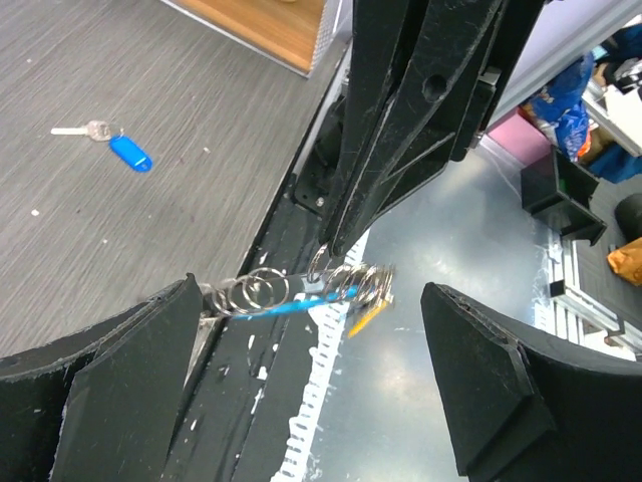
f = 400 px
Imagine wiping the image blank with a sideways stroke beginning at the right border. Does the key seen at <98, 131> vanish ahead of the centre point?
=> no
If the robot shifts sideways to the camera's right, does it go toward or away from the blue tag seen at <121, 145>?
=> away from
